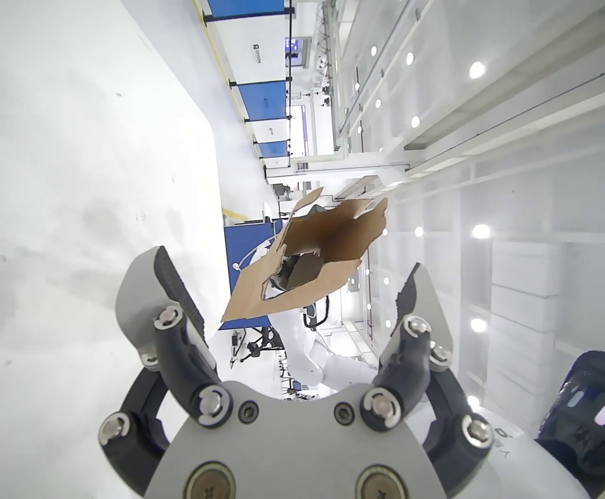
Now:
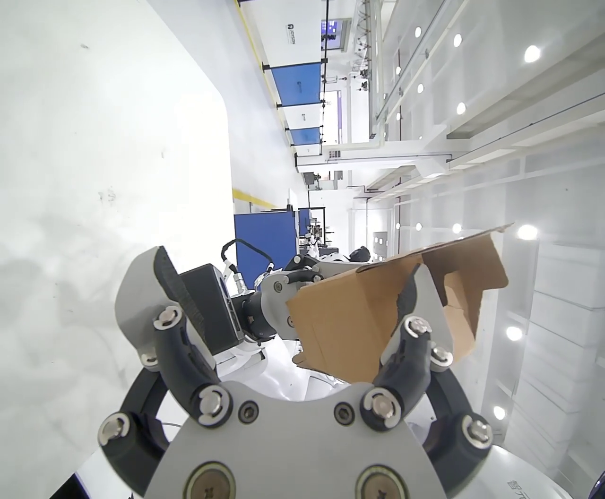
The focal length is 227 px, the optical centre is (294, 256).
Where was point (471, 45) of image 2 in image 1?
[422, 63]
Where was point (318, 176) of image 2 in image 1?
[288, 187]
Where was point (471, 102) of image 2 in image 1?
[424, 115]
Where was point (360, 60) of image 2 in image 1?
[322, 77]
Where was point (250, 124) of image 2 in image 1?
[221, 139]
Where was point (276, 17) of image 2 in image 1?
[242, 37]
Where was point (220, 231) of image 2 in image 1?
[214, 242]
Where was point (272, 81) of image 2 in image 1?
[239, 97]
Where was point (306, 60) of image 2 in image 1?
[272, 78]
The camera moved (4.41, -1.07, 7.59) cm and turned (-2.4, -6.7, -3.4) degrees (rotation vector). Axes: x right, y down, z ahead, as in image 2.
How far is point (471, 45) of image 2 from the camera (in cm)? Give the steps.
In image 1: (422, 63)
Lens distortion: too large to triangulate
Depth ~ 383.1 cm
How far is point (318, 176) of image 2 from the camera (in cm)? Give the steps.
In image 1: (288, 187)
Lens distortion: small
Without the rotation = (288, 187) rotated by (2.4, 6.7, 3.4) degrees = (319, 177)
Disparity in x = 319 - 318 = 1 px, too small to triangulate
Depth ~ 723.1 cm
